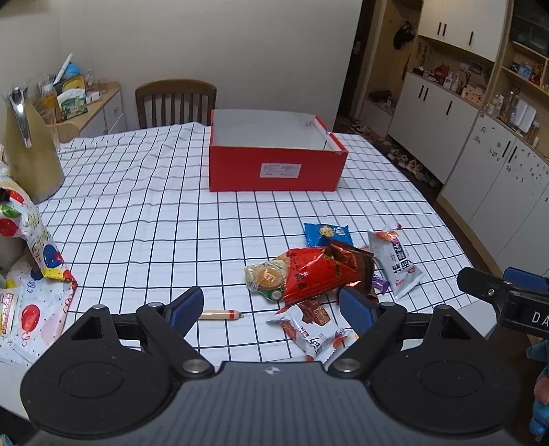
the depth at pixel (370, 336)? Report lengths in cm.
7.3cm.
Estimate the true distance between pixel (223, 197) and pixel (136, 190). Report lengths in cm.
18.8cm.
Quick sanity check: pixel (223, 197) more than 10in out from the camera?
Yes.
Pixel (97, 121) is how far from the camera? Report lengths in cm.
77.5cm.
